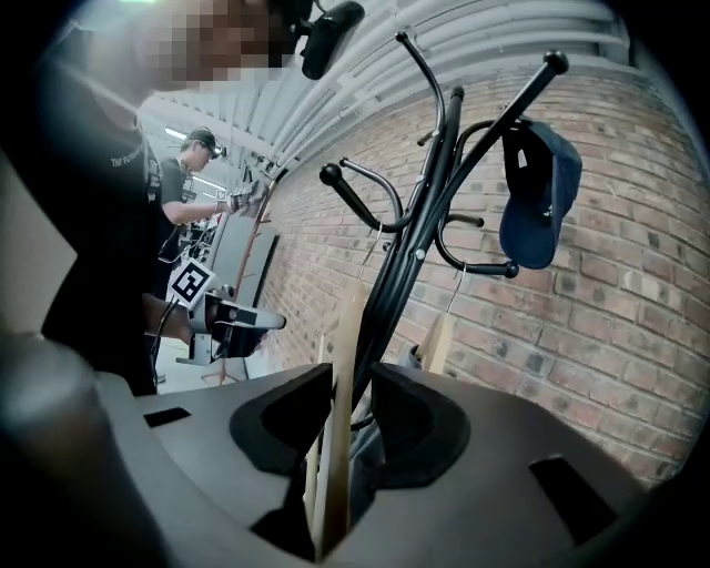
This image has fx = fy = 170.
[request] Is pixel x=219, y=244 less than 2.1 metres away from where the picture was taken? Answer yes or no.
[reply] yes
[request] Is pixel x=220, y=271 less than 0.6 metres from the camera? Answer yes or no.
[reply] no
[request] How far back from the lens is pixel x=331, y=151 in m? Leave out the unit.
[reply] 1.33
[request] How far off is pixel x=351, y=149 from whoever took this picture in m? Leave out the unit.
[reply] 1.04
